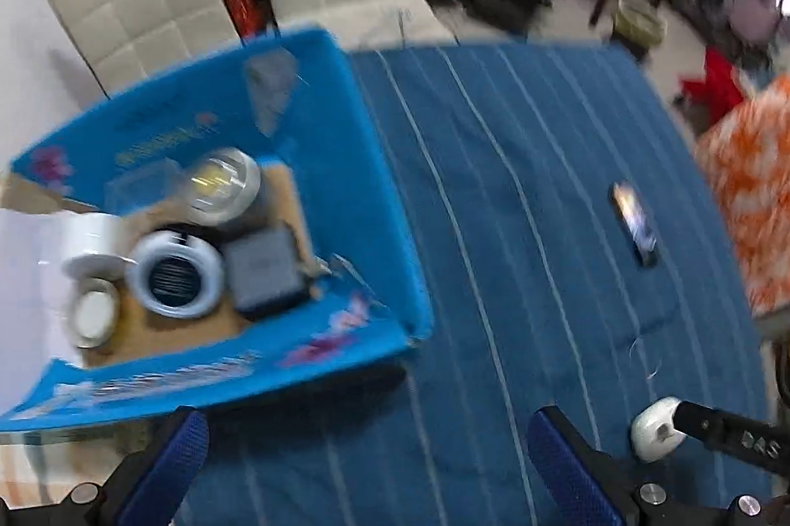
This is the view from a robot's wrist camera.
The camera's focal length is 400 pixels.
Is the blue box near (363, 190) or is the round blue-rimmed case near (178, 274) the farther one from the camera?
The round blue-rimmed case
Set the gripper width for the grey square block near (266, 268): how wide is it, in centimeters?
Approximately 5.5 centimeters
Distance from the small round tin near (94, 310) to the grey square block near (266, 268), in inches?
Approximately 6.6 inches
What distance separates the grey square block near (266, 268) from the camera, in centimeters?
Approximately 26.9 centimeters
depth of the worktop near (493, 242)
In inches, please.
Approximately 11.7 inches
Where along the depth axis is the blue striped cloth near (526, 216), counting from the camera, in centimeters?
Approximately 30.2 centimeters
